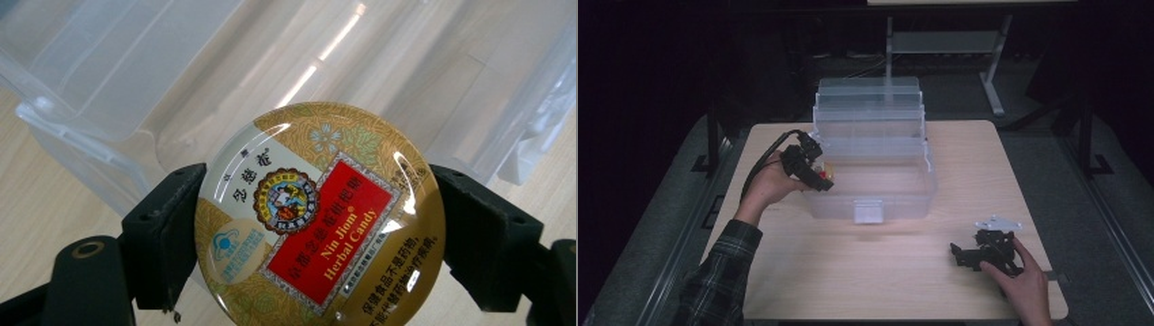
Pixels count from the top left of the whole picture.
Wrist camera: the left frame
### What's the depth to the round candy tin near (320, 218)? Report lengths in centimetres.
7.8 centimetres

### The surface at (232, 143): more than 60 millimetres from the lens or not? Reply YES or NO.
YES

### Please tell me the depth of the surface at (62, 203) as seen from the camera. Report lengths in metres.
0.228 metres

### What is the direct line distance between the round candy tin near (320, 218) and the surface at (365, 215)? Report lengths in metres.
0.012 metres

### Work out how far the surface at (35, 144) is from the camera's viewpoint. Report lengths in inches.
9.4 inches

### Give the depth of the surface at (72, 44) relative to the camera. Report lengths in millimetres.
253 millimetres

